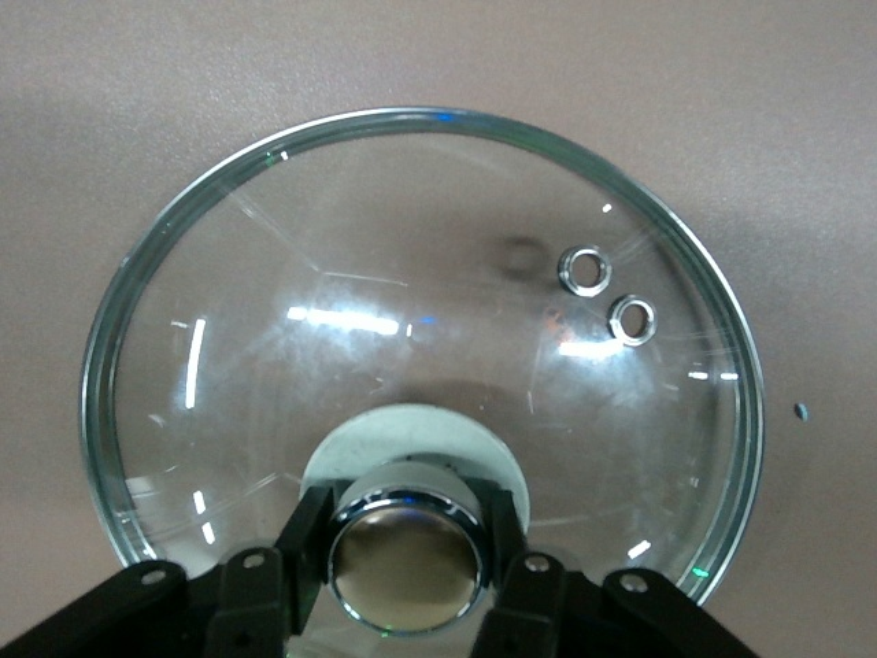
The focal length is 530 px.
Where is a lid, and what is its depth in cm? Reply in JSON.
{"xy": [446, 259], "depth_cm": 17.8}
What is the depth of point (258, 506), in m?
0.203
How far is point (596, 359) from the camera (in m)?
0.180
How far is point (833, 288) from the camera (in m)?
0.184
